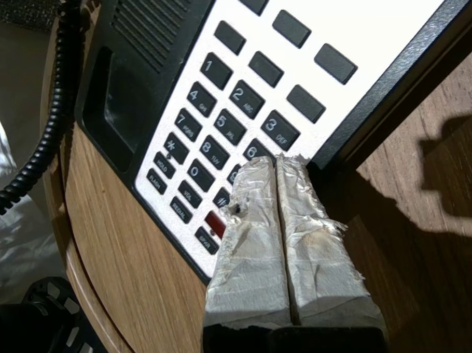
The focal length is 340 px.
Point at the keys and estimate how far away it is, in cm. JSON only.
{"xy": [222, 124], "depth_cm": 15.2}
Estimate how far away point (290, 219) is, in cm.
9.3
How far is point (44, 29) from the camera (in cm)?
41.6
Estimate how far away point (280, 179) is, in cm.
10.9
